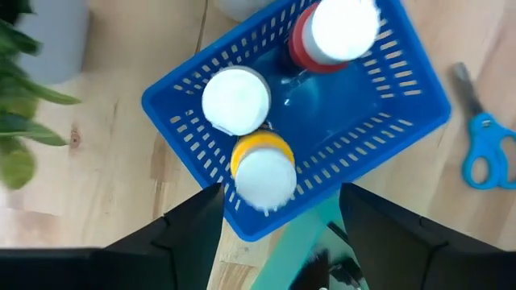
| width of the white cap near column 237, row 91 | 0.027 meters. |
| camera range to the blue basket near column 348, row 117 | 0.209 meters. |
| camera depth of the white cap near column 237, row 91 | 0.104 meters. |
